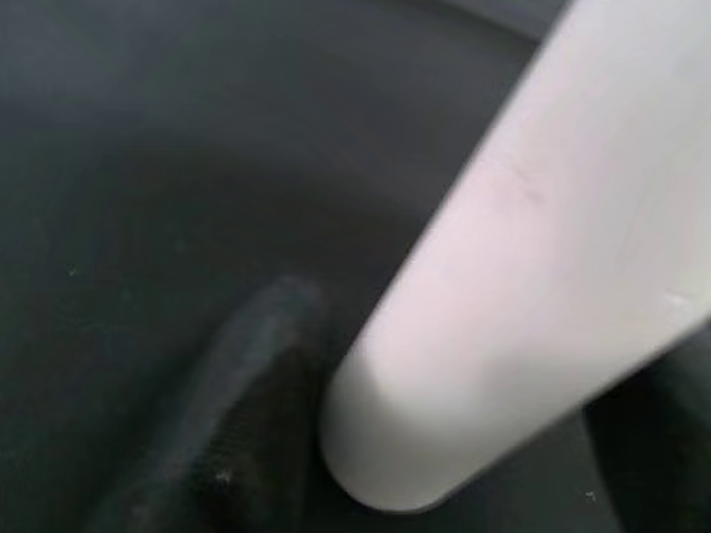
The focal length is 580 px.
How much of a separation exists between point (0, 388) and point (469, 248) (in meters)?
0.073

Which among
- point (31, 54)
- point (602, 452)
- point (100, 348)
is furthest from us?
point (31, 54)

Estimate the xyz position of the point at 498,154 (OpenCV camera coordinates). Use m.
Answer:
(0.015, -0.012, 0.060)

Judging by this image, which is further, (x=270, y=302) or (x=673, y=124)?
(x=270, y=302)

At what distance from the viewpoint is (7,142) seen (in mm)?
111

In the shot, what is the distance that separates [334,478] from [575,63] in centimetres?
7.1

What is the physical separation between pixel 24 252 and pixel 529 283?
0.085 metres

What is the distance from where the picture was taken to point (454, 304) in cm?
6.4

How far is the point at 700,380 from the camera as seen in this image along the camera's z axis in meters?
0.064

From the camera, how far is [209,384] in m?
0.068

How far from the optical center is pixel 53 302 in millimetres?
98

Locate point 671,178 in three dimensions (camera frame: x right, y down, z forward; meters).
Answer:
(0.030, -0.008, 0.052)

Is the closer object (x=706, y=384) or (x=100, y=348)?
(x=706, y=384)

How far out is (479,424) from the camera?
0.073 meters

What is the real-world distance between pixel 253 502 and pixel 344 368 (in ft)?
0.082

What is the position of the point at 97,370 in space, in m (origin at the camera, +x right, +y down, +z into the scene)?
(-0.041, 0.016, 0.095)

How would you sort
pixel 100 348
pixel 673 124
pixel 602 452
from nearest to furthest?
pixel 673 124
pixel 602 452
pixel 100 348

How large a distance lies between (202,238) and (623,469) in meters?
0.081

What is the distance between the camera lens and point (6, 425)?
87 mm

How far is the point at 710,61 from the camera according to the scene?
4.9 cm

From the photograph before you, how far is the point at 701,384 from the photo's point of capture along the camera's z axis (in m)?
0.063

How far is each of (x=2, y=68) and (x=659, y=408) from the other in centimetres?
13.2

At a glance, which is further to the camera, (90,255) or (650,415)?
(90,255)
